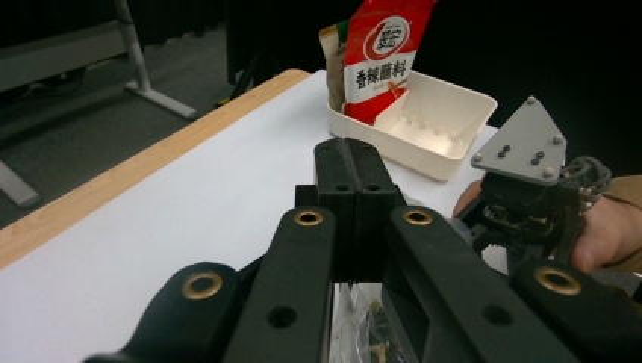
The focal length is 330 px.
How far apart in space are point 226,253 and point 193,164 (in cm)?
16.7

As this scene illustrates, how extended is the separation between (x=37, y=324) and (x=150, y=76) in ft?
6.72

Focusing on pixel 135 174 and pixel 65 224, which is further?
pixel 135 174

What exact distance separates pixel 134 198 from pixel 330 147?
373 mm

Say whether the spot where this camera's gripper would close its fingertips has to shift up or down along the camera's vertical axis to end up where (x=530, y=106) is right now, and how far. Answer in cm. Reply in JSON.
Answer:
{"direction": "up", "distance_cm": 4.9}

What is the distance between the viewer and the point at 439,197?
0.47 m

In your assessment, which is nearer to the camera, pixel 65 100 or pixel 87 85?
pixel 65 100

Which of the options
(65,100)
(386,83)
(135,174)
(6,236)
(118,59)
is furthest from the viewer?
(118,59)

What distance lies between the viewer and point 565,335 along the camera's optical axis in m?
0.05

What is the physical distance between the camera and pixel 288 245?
2.72 inches

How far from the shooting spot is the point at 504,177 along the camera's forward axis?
0.24 m

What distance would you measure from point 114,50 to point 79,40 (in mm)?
161

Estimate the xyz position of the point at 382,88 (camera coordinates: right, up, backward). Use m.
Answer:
(0.098, 0.150, -0.528)

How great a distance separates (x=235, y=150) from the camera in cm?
50.0

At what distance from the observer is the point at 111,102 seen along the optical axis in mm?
1746

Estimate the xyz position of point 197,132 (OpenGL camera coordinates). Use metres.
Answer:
(-0.208, 0.084, -0.553)

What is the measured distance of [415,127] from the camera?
0.58m

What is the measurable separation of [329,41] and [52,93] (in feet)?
6.45

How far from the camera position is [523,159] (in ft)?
0.73

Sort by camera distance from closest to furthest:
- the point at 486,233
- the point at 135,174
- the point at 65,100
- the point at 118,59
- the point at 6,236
1. the point at 486,233
2. the point at 6,236
3. the point at 135,174
4. the point at 65,100
5. the point at 118,59

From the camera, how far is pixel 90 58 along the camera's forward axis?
1.54 m

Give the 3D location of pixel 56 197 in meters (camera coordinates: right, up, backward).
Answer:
(-1.004, -0.059, -1.238)

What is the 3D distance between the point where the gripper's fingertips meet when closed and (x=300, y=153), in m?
0.41

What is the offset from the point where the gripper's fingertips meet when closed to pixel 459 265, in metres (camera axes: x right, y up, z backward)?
(0.022, -0.021, 0.045)

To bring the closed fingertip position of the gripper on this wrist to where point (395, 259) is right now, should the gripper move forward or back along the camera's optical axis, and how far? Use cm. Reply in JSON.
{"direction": "back", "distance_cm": 2.6}

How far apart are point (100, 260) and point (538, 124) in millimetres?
415

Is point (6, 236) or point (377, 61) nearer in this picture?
point (6, 236)
